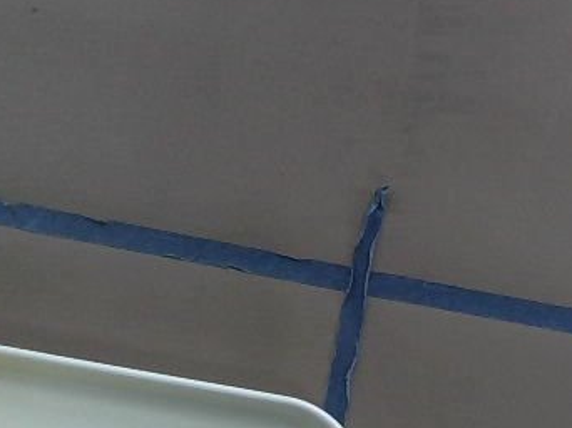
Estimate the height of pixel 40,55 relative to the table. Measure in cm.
Pixel 40,55 is 0.0 centimeters above the table.
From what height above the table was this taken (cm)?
The camera is 29.9 centimeters above the table.
